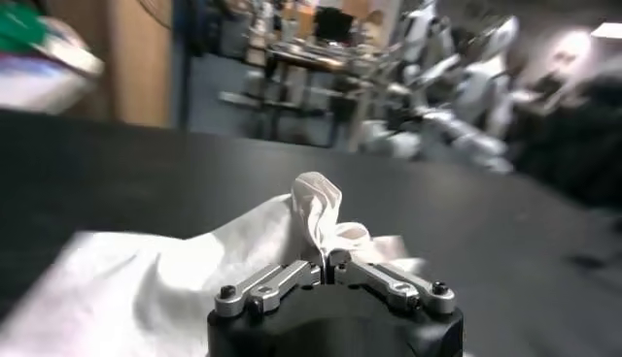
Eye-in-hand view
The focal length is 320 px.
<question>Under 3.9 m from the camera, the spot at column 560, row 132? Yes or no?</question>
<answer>Yes.</answer>
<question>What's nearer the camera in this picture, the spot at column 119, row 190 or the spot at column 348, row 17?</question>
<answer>The spot at column 119, row 190.</answer>
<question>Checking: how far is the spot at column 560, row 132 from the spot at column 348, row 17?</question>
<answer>2.64 m.</answer>
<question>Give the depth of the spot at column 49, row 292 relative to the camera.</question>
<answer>0.26 m.</answer>
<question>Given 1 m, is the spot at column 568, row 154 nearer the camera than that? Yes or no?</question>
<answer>No.</answer>
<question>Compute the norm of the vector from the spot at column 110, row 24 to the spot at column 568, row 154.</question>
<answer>2.42 m.</answer>
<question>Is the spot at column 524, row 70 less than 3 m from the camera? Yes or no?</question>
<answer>No.</answer>
